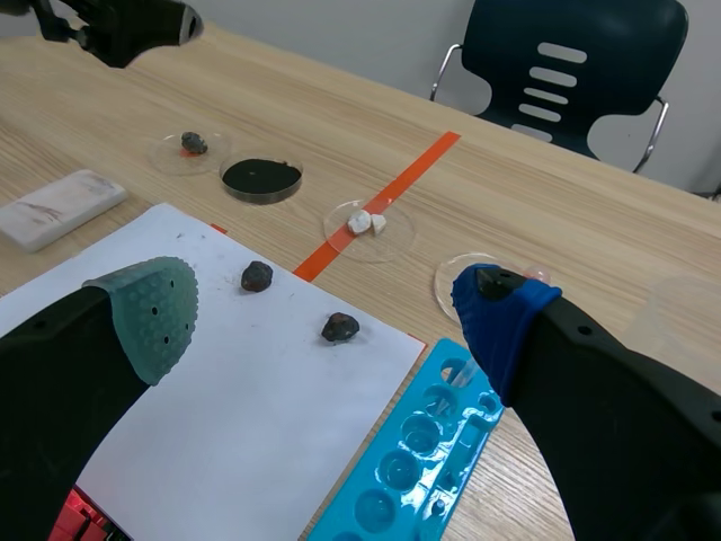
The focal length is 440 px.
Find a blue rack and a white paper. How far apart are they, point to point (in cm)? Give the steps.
Blue rack: pixel (423, 462), depth ≈ 22.3 cm
White paper: pixel (202, 396), depth ≈ 30.9 cm
Gap in the image plane ≈ 14.5 cm
Depth gap = 30.9 - 22.3 = 8.6 cm
Total distance = √(gap in the image plane² + depth gap²) = √(14.5² + 8.6²) = 16.9 cm
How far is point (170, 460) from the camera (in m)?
0.28
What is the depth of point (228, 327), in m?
0.35
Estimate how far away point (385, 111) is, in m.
0.61
